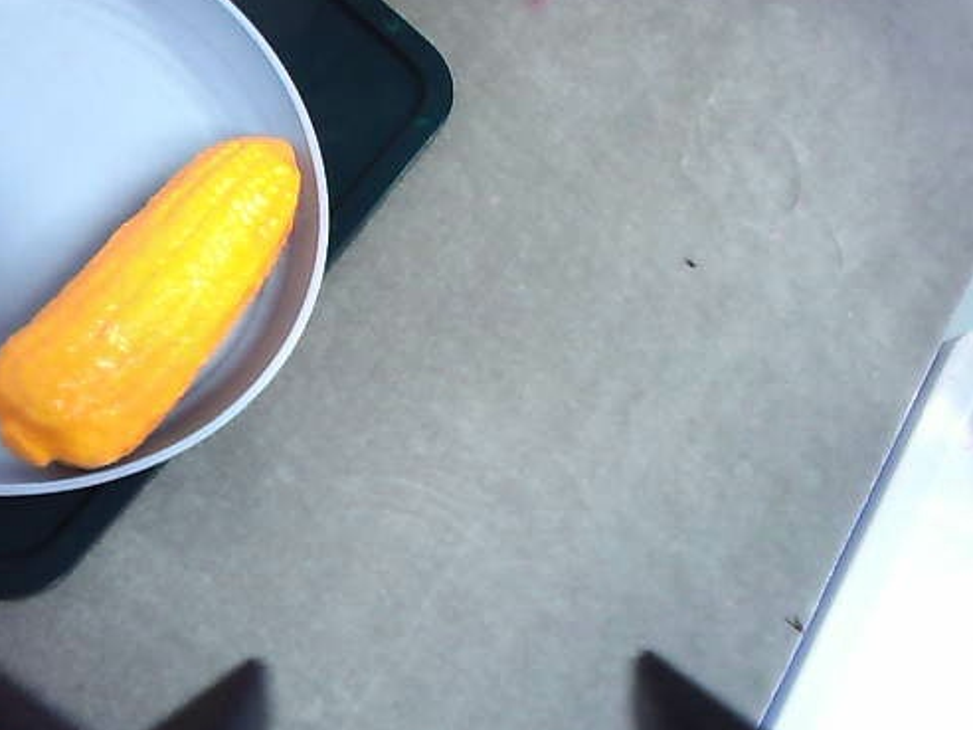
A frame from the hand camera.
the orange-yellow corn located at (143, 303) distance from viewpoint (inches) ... 10.6
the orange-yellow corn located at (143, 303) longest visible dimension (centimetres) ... 12.7
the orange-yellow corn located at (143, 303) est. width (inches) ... 1.9
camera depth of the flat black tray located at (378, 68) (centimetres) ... 36.5
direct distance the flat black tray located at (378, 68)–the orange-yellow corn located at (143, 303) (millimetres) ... 160
